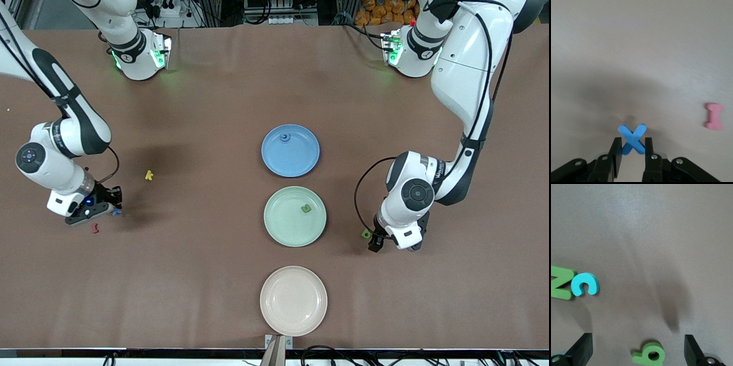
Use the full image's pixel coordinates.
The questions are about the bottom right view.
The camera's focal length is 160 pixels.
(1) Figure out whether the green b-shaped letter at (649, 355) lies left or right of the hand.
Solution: Right
